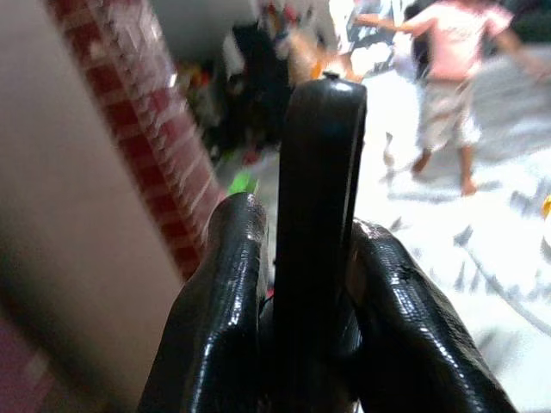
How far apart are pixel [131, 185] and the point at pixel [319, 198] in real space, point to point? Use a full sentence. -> The direct distance between pixel [131, 185] and the point at pixel [319, 198] works out to 22.0 inches.
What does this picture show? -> It shows a dark upright object between two black gripper fingers, with a blurry person in a pink top standing on a pale floor behind it.
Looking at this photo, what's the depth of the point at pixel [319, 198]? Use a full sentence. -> From the lens, the point at pixel [319, 198] is about 2.4 inches away.
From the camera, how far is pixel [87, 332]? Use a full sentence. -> The camera is separated from pixel [87, 332] by 31.4 inches.
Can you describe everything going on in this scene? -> A dark, glossy object stands upright between two shiny black gripper fingers in the foreground. Behind it, blurred and brightly lit, a person in a pink top and light shorts stands barefoot with arms outstretched on a pale floor. A strip of red tiles runs along the left side, and a jumble of colorful things sits in the background.
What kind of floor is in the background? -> A pale, brightly lit floor
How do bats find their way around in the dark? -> Most bats make high-pitched calls and listen for the echoes.
